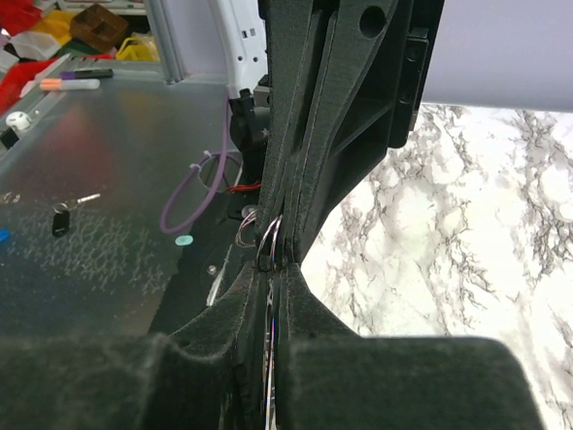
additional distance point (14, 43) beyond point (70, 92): 44 inches
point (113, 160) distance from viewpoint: 25 inches
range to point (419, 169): 23 inches
